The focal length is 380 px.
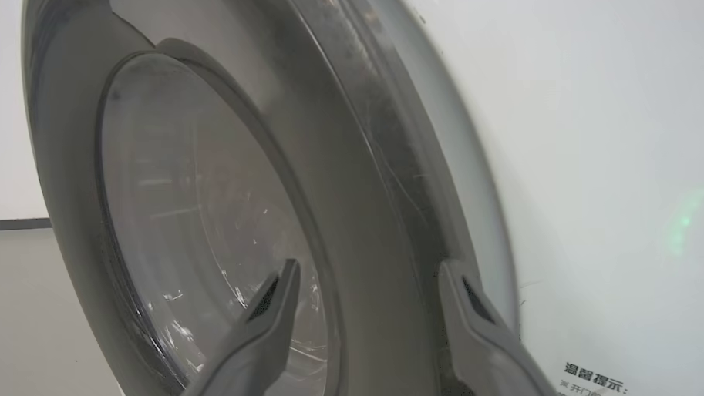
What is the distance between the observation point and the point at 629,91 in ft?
0.332

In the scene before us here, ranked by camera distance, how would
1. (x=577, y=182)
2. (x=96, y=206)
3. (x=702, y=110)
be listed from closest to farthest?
(x=702, y=110), (x=577, y=182), (x=96, y=206)

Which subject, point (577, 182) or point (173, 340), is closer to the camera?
point (577, 182)

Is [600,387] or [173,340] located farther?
[173,340]

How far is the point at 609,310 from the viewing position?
117mm

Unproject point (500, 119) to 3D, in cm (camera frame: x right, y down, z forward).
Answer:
(4.9, -2.6, 12.4)

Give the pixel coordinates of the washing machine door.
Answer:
(212,203)

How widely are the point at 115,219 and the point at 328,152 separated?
30.3 cm

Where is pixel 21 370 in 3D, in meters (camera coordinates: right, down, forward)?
(-0.699, 0.365, 0.771)

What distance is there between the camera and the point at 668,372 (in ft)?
0.363

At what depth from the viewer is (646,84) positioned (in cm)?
9.9

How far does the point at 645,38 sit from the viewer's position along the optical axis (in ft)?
0.316

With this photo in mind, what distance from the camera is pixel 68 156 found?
304 mm

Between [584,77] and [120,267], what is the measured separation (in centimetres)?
39.0

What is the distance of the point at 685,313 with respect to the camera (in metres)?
0.105

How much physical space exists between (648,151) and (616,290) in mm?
44

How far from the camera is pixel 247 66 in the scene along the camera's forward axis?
128mm

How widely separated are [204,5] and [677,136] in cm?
15.0
